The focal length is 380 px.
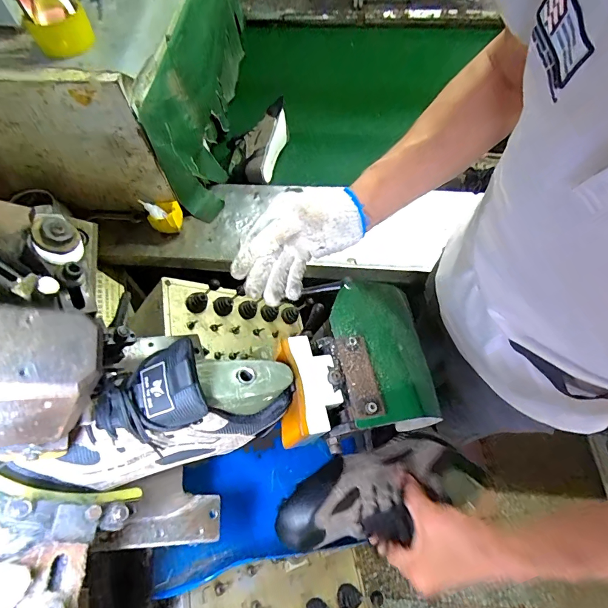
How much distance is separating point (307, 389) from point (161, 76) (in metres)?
0.720

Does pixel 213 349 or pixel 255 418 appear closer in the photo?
pixel 255 418

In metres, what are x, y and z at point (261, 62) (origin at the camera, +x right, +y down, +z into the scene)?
(-0.132, -0.752, 1.190)

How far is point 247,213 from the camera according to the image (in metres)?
0.940

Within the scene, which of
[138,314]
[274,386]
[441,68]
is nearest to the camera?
[274,386]

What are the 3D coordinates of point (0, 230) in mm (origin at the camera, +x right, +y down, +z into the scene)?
(-295, -72, 371)

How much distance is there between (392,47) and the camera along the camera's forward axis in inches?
48.65

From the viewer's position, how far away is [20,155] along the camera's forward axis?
30.61 inches

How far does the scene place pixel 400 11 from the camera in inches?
49.23

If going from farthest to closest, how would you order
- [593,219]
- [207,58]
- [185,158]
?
[207,58] → [185,158] → [593,219]

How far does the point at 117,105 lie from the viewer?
661 mm

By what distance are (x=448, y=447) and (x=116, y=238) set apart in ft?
2.771

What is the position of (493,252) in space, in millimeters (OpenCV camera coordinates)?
(190, -52, 383)

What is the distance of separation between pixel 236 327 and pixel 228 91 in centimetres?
81.9

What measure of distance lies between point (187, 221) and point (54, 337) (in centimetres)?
77.4

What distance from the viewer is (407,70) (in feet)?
4.015

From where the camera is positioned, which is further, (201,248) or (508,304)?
(201,248)

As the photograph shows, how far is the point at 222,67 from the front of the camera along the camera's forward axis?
1.138m

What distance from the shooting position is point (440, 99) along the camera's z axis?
43.4 cm

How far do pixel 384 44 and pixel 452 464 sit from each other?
1280mm

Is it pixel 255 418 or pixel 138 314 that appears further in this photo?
pixel 138 314

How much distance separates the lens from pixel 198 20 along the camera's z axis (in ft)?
3.106

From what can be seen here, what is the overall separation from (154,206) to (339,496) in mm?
723
